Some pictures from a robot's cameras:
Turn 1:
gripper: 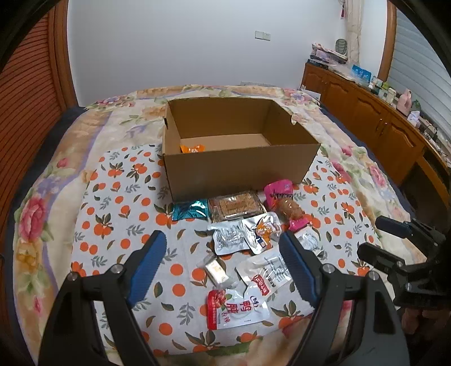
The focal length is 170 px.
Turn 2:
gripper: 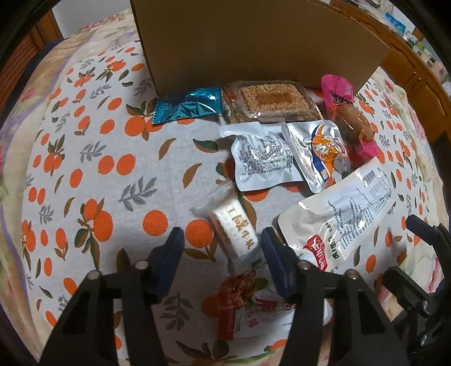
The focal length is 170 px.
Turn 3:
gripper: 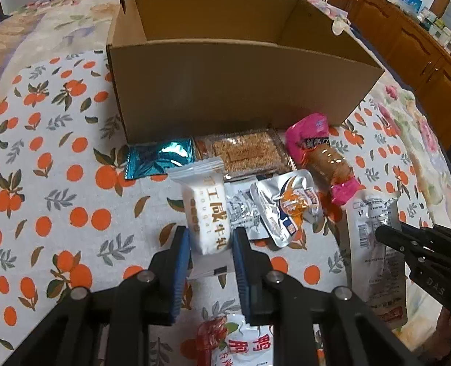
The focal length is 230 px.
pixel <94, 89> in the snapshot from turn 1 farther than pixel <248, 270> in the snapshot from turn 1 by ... 93.9 centimetres
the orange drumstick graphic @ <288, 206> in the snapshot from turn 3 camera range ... 21.4 centimetres
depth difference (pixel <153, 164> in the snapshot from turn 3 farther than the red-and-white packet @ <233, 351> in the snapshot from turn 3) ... 5.9 centimetres
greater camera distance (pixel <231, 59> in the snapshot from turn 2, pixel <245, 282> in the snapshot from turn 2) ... pixel <231, 59> in the snapshot from turn 2
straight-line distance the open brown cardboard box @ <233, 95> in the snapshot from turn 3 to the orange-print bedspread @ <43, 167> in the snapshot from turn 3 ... 22.1 centimetres
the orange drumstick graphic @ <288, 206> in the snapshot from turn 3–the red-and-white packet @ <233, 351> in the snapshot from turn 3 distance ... 14.5 centimetres
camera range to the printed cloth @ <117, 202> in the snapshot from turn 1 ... 32.4 centimetres
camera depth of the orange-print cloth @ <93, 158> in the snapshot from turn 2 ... 14.1 centimetres
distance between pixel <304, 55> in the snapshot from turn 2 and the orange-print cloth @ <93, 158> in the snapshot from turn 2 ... 25.1 centimetres
